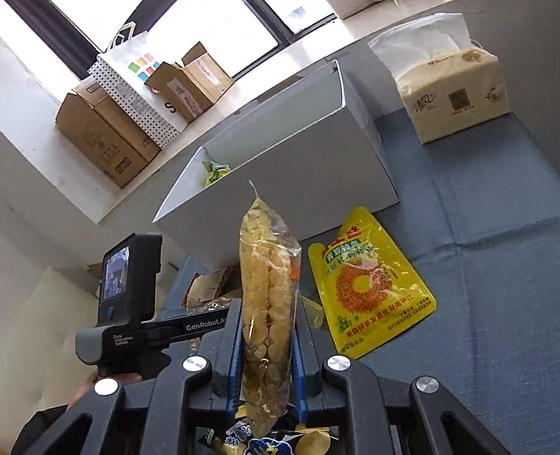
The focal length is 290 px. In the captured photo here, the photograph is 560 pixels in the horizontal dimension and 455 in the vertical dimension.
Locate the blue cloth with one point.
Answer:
(504, 284)

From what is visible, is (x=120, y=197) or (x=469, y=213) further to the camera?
(x=120, y=197)

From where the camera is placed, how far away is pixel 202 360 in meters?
0.07

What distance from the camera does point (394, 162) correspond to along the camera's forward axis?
338 millimetres

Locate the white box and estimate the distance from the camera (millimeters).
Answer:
(283, 161), 275 millimeters

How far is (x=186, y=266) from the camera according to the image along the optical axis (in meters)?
0.50

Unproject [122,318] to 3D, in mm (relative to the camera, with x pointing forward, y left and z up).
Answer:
(197, 123, -72)

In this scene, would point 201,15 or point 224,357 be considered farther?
point 201,15

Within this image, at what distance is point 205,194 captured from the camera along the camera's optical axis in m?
0.32

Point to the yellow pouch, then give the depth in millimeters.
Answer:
[367, 279], 233 millimeters

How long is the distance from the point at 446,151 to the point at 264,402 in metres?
0.32

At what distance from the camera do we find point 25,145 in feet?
2.28

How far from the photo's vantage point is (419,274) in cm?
22.3

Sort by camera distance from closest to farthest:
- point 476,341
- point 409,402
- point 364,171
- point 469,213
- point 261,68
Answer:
point 409,402 → point 476,341 → point 469,213 → point 364,171 → point 261,68

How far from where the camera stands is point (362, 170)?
0.885 ft

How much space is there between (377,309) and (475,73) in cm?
27.2

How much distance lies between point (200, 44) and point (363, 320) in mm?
1055

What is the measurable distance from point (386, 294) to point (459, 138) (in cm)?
21.7

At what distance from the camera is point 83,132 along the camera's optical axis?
81.1cm

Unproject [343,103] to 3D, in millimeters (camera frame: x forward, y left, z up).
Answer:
(233, -56, 107)

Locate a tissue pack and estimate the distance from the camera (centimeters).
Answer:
(450, 91), 25.9 centimeters
